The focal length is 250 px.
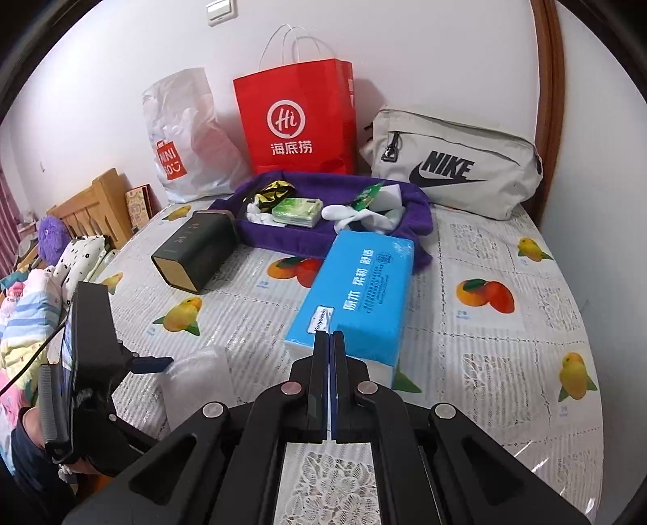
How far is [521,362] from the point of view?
0.635 feet

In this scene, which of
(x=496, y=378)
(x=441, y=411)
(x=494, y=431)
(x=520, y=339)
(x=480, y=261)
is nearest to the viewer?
(x=441, y=411)

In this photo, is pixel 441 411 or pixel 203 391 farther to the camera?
pixel 203 391

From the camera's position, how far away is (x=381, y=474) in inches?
1.84

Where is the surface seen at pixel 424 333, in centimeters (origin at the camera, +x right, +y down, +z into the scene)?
(9.9, 6.1, 23.9)

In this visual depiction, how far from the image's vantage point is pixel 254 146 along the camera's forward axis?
490mm

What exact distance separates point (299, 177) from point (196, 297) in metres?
0.33

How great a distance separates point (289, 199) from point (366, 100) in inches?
12.43

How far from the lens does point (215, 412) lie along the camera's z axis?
6.3 cm

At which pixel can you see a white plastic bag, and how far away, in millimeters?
(182, 141), 407 millimeters

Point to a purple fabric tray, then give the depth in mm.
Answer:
(283, 246), 350 mm

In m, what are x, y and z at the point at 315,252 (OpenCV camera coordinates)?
(-0.018, -0.031, 0.335)

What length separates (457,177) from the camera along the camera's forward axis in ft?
1.23

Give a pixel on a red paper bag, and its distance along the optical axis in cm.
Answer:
[295, 121], 42.3 cm

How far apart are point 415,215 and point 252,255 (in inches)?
9.75

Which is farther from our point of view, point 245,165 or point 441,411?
point 245,165

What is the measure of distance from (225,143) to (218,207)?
0.653 feet

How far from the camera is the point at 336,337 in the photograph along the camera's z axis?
0.376 ft

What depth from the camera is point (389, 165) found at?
16.89 inches

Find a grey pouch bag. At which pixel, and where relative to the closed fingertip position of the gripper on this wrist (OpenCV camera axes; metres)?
(453,166), offset (0.219, -0.228, 0.241)

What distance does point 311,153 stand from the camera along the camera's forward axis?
1.530 ft
